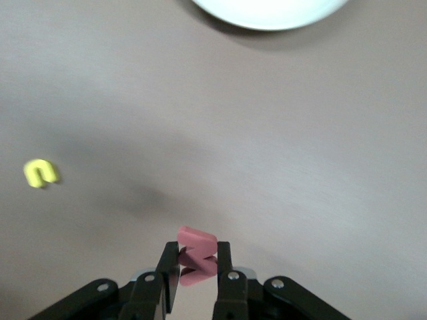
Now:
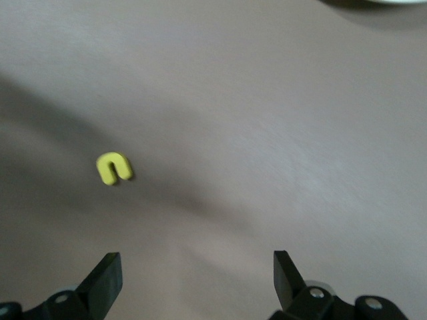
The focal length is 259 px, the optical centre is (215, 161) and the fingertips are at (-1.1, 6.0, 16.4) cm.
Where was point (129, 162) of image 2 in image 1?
[56, 167]
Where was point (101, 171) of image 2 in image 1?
[28, 175]
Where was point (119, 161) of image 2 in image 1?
[45, 166]
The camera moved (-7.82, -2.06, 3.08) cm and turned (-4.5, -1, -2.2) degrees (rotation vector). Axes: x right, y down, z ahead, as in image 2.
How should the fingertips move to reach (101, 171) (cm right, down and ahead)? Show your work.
Match in image 1: (28, 175)
Lens distortion: small
Without the rotation = (28, 175) rotated by (4.5, 1, 2.2) degrees = (35, 148)
Disparity in x = 35 - 101 = -66 px
Pixels from centre = 35 - 215 = -180 px
Depth = (focal length * move right - pixels from centre * move ahead) / disparity = (259 * (-7.82) - (-180) * 3.08) / (-66) = (-2025.38 - (-554.4)) / (-66) = -1470.98 / (-66) = 22.3 cm
Right of the camera = (x - centre x) * depth / focal length = (101 - 215) * 22.3 / 259 = -9.8 cm
Down from the camera = (y - centre y) * depth / focal length = (171 - 161) * 22.3 / 259 = 0.9 cm
From the fingertips = (right, down, depth) - fingertips = (-9.8, 0.9, 22.3) - (-1.1, 6.0, 16.4) = (-8.7, -5.1, 5.9) cm
Between the fingers? no
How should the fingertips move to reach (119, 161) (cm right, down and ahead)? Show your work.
Match in image 1: (45, 166)
Lens distortion: small
Without the rotation = (45, 166) rotated by (4.5, 1, 2.2) degrees = (51, 139)
Disparity in x = 51 - 119 = -68 px
Pixels from centre = 51 - 215 = -164 px
Depth = (focal length * move right - pixels from centre * move ahead) / disparity = (259 * (-7.82) - (-164) * 3.08) / (-68) = (-2025.38 - (-505.12)) / (-68) = -1520.26 / (-68) = 22.4 cm
Right of the camera = (x - centre x) * depth / focal length = (119 - 215) * 22.4 / 259 = -8.3 cm
Down from the camera = (y - centre y) * depth / focal length = (161 - 161) * 22.4 / 259 = 0.0 cm
From the fingertips = (right, down, depth) - fingertips = (-8.3, 0.0, 22.4) - (-1.1, 6.0, 16.4) = (-7.2, -6.0, 6.0) cm
Between the fingers? no
